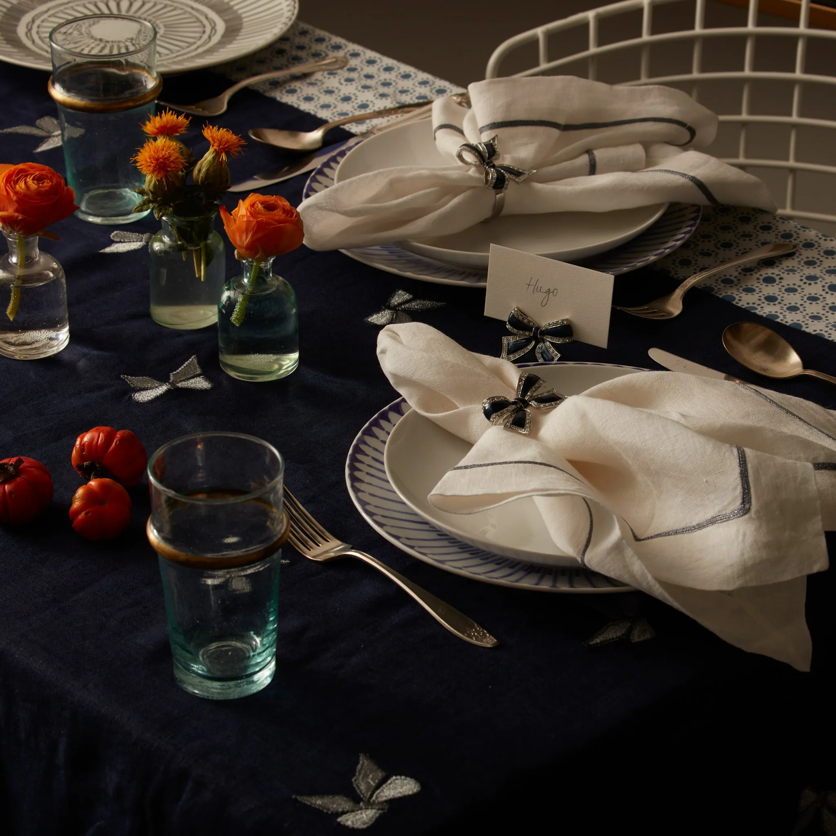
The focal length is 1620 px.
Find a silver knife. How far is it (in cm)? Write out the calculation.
Pixel: (322, 154)
Edges: (228, 190), (430, 109)
Size in the image = √((430 − 228)² + (190 − 109)²) = 218 px
Real size ≈ 16.1 cm
Depth = focal length × real size / size in the image = 1620 × 16.1 / 218 = 119.6 cm
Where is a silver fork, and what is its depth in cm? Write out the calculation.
Pixel: (338, 549)
Edges: (284, 509), (495, 645)
Size in the image = √((495 − 284)² + (645 − 509)²) = 251 px
Real size ≈ 13.3 cm
Depth = focal length × real size / size in the image = 1620 × 13.3 / 251 = 85.8 cm
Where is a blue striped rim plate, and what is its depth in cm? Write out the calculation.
Pixel: (462, 276)
Edges: (302, 196), (680, 246)
Size in the image = √((680 − 302)² + (246 − 196)²) = 381 px
Real size ≈ 25.5 cm
Depth = focal length × real size / size in the image = 1620 × 25.5 / 381 = 108.4 cm
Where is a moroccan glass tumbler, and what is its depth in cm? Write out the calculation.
Pixel: (220, 558)
Edges: (212, 434), (225, 698)
Size in the image = √((225 − 212)² + (698 − 434)²) = 264 px
Real size ≈ 12.8 cm
Depth = focal length × real size / size in the image = 1620 × 12.8 / 264 = 78.5 cm
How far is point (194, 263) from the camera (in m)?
1.007
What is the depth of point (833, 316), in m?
1.059
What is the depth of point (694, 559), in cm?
80.7
